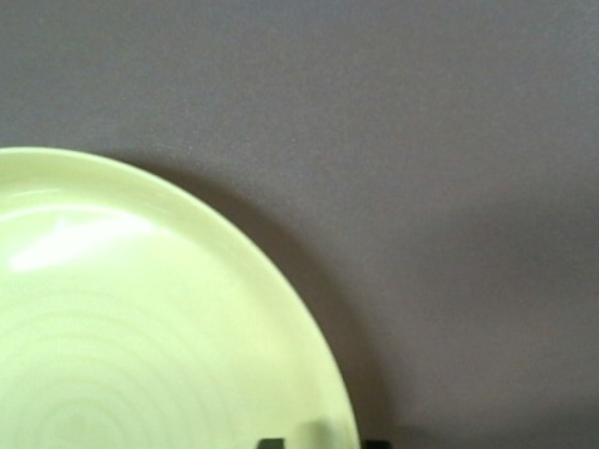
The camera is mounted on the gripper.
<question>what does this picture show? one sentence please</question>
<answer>a close-up of part of a shiny yellow-green plate on a plain greyish surface, with small dark tips at the bottom edge.</answer>
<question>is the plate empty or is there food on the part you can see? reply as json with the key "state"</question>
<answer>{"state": "empty"}</answer>
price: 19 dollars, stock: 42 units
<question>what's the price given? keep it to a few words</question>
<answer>19 dollars</answer>
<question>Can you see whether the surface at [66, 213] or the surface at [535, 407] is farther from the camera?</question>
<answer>surface at [66, 213]</answer>
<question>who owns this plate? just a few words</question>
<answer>can't tell from the photo</answer>
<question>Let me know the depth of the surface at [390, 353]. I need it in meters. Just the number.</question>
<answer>0.164</answer>
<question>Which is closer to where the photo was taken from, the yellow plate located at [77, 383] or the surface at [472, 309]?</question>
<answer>surface at [472, 309]</answer>
